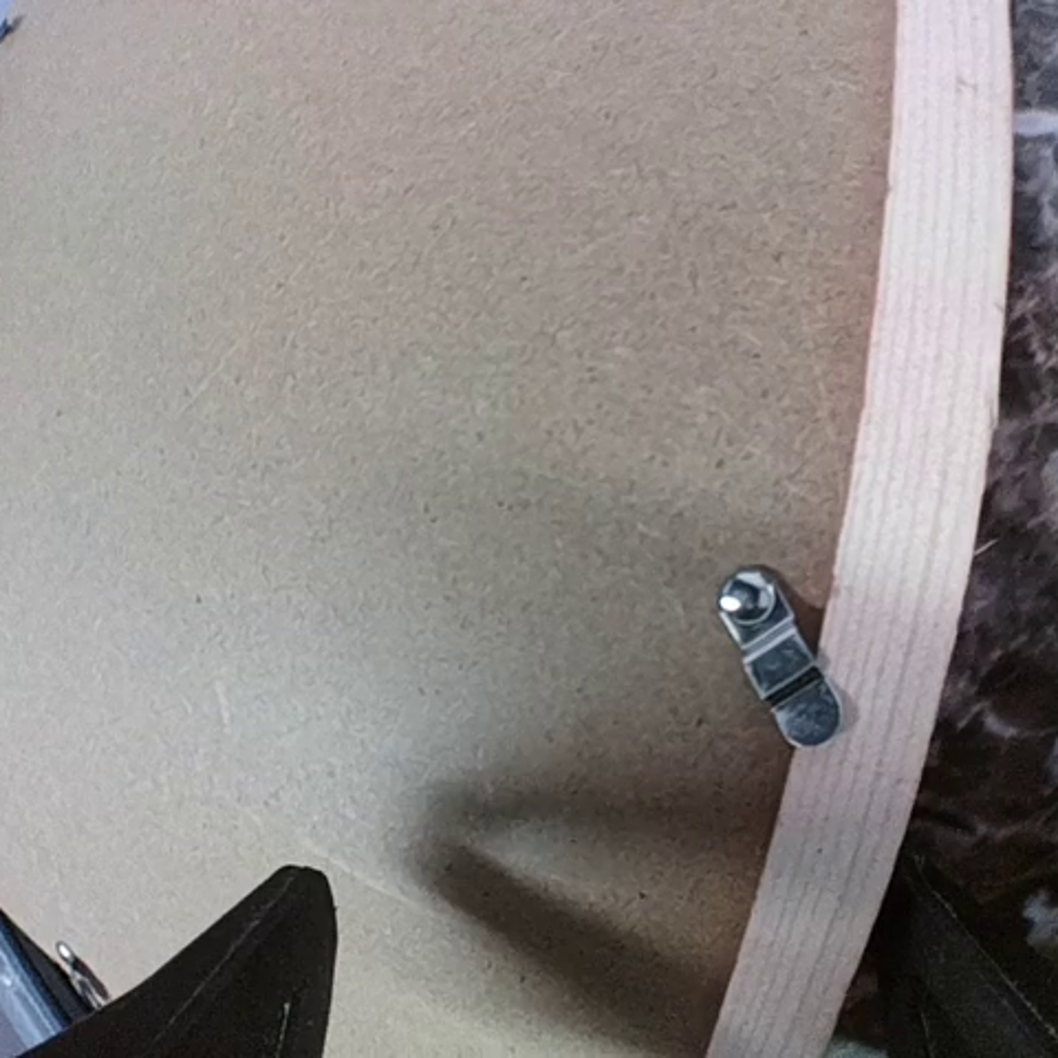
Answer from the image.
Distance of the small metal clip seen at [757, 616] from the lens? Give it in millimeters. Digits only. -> 99
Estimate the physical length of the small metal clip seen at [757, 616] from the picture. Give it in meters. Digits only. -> 0.026
